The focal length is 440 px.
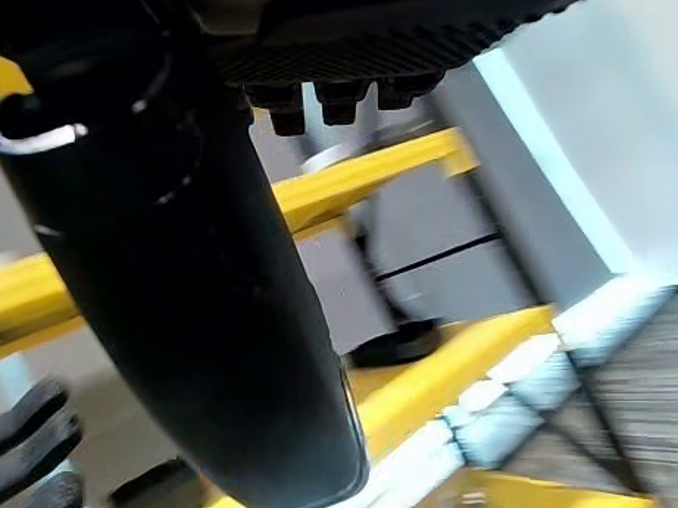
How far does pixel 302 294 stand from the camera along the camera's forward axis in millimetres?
71

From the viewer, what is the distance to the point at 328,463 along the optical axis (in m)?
0.09

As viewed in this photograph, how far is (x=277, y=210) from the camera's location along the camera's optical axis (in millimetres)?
68

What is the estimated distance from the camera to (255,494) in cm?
8.7

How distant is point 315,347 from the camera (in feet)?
0.25

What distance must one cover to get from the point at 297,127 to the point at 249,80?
101mm

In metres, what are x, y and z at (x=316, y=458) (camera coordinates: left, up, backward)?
(0.004, -0.038, -0.084)

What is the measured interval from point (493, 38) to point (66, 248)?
58 mm

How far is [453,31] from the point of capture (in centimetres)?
5.2

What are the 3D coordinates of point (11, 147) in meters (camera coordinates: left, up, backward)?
(0.036, 0.012, -0.045)

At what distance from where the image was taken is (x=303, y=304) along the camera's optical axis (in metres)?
0.07

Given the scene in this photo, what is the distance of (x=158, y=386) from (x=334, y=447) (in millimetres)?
38

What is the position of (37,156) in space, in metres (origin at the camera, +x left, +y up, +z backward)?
(0.033, 0.011, -0.045)

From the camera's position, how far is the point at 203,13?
0.04m

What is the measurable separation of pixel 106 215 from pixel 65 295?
576 mm

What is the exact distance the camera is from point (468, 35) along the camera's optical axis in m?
0.05

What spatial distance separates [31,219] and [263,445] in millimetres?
52

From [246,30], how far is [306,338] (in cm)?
4.6
